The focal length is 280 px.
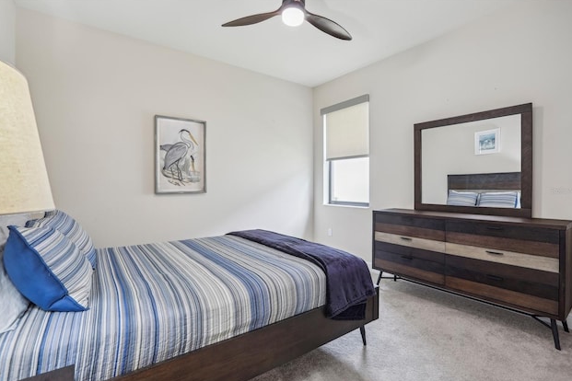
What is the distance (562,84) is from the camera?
2.27m

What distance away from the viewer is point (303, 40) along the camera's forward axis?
313cm

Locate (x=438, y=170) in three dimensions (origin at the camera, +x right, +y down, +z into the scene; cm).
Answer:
(168, -22, 304)

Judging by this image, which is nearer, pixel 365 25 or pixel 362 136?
pixel 365 25

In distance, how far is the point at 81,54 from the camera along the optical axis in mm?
2823

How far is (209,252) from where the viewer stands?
7.16 feet

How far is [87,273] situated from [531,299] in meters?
2.92

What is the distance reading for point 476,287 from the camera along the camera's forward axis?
2.33 metres

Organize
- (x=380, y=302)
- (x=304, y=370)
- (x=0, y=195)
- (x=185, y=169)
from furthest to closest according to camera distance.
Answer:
1. (x=185, y=169)
2. (x=380, y=302)
3. (x=304, y=370)
4. (x=0, y=195)

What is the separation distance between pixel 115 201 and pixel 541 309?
3.88 m

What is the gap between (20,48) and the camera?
8.39ft

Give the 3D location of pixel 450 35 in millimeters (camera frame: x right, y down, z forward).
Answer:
(1753, -1649, 2941)

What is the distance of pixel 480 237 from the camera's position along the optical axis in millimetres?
2312

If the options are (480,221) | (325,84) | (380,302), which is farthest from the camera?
(325,84)

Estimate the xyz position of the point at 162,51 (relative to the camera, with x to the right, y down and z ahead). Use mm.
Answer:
(-1438, -1628, 3261)

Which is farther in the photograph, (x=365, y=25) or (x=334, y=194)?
(x=334, y=194)

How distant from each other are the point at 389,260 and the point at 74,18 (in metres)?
4.03

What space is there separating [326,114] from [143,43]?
8.68ft

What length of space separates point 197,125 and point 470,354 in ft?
11.3

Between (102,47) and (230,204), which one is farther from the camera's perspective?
(230,204)

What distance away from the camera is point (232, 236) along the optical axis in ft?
9.22

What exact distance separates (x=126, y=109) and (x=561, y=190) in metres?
4.19

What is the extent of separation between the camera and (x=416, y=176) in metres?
3.21
